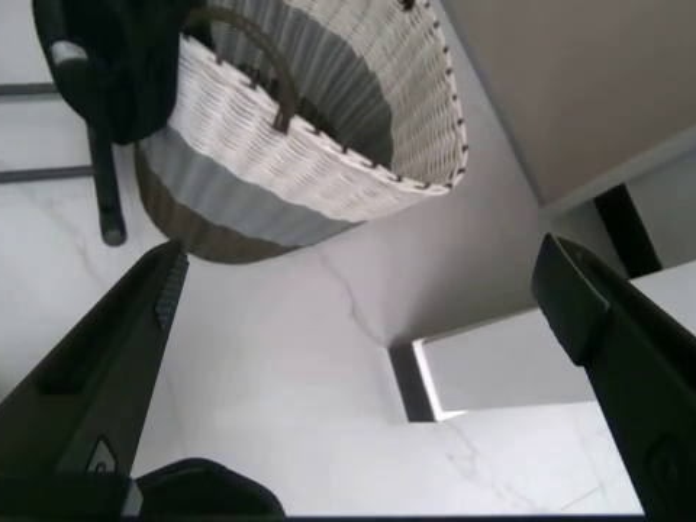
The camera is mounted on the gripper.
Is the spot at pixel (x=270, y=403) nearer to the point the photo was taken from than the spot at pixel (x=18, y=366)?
no

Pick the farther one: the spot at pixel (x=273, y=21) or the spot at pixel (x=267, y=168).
the spot at pixel (x=273, y=21)

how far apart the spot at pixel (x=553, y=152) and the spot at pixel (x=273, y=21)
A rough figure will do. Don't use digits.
eighty centimetres

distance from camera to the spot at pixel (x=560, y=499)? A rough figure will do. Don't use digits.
one hundred one centimetres

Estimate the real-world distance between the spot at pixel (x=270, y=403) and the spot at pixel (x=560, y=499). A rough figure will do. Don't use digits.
sixty-seven centimetres

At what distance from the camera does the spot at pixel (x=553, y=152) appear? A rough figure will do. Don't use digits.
one hundred twenty-two centimetres

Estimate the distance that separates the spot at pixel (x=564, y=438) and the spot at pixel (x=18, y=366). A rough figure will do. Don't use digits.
one hundred eight centimetres

